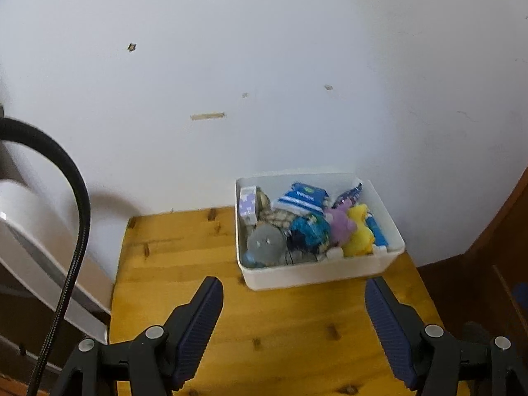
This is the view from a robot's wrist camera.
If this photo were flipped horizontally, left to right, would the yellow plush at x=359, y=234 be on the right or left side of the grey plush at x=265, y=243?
Left
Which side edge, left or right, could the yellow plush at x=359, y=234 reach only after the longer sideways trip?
Left
